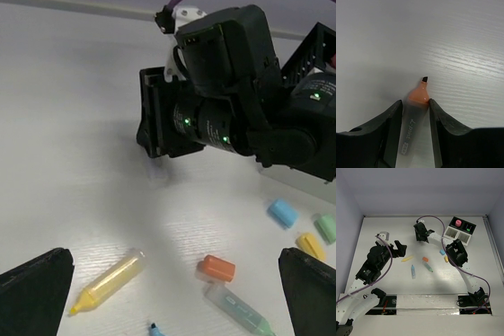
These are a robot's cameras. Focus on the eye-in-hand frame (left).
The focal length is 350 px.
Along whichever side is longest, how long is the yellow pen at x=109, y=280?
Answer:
10 cm
